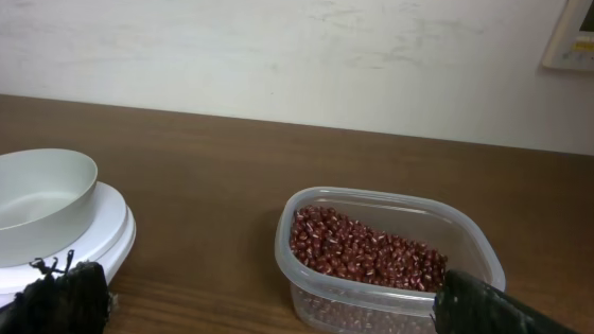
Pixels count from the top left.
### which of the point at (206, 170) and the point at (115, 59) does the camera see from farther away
point at (115, 59)

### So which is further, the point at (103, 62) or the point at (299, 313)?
point at (103, 62)

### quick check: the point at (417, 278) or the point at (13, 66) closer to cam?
point at (417, 278)

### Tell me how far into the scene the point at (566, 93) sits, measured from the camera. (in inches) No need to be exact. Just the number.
22

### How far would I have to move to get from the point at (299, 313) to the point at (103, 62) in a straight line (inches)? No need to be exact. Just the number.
23

